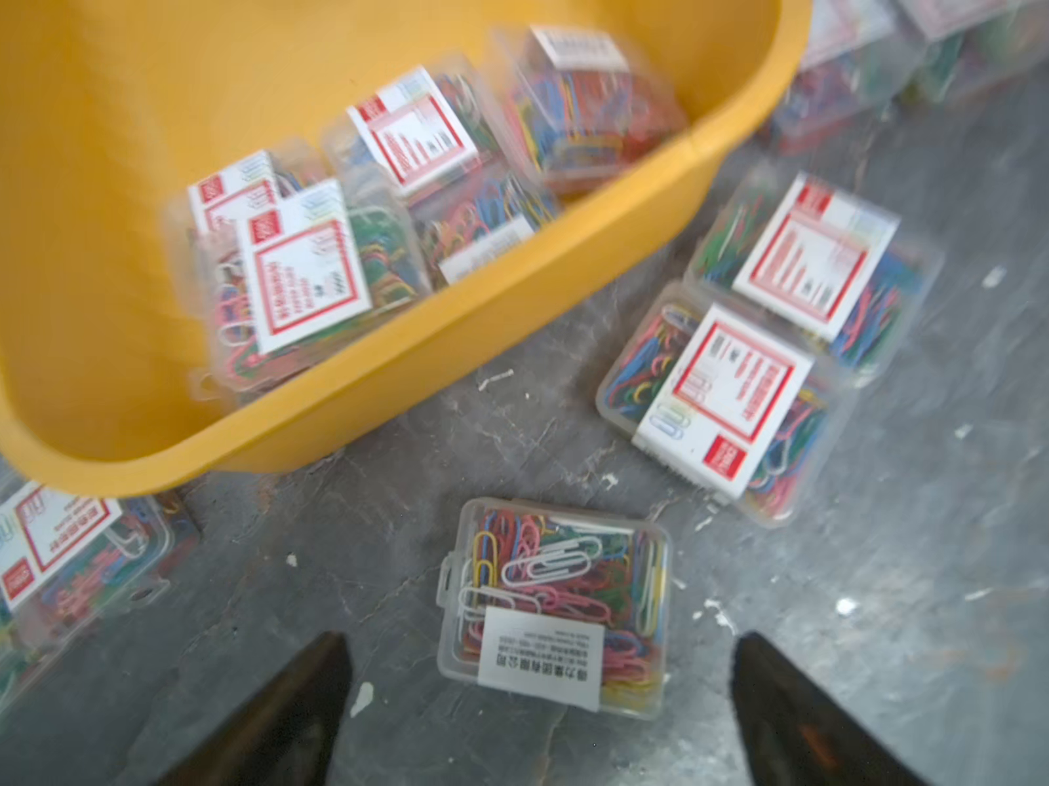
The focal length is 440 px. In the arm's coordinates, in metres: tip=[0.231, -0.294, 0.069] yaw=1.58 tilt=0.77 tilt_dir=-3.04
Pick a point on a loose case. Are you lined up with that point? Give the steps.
Loose case: pixel (556, 599)
Where the gripper would land, going straight down: (553, 617)
Gap right in the picture ≈ 0.001 m
Gap up in the picture ≈ 0.004 m
Picture right, in the arm's axes = (cos(yaw), sin(yaw)) = (cos(1.58), sin(1.58)) = (-0.009, 1.000)
Picture up, in the arm's axes = (-sin(yaw), cos(yaw)) = (-1.000, -0.009)
Move = gap right × picture right + gap up × picture up = 0.001 × (-0.009, 1.000) + 0.004 × (-1.000, -0.009) = (-0.004, 0.001) m
Goal = tip + move = (0.231, -0.294) + (-0.004, 0.001) = (0.227, -0.293) m
Length of the move = √((-0.004)² + 0.001²) = 0.004 m
Lined up (within 0.02 m)? 0.004 < 0.02, so yes
